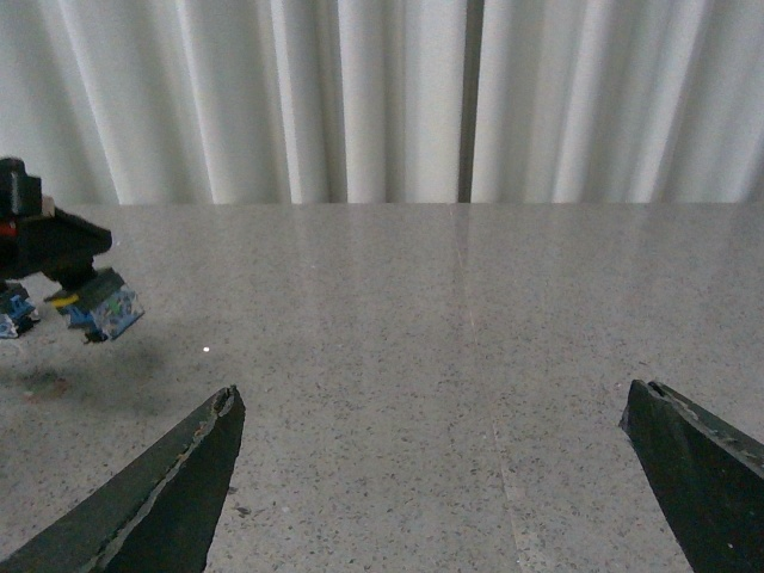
the held button at (x=102, y=306) lateral side relative to the gripper: left
approach-axis distance from the jaw tips to the held button at (x=102, y=306): 17.9 cm
